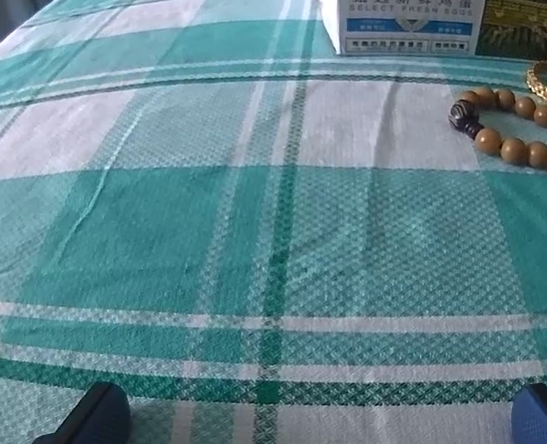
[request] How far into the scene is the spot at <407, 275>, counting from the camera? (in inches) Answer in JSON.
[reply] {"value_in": 5.4}
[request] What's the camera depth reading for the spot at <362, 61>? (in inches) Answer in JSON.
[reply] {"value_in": 9.8}
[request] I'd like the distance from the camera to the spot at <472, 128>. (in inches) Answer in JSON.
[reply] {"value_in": 7.2}
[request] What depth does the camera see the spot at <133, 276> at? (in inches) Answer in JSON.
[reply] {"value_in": 5.7}
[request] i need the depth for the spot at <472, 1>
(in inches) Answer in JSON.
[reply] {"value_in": 8.8}
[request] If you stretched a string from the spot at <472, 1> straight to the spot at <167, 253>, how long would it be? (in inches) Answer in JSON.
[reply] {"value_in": 8.6}
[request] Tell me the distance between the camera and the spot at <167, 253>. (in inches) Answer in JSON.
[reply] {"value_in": 6.0}
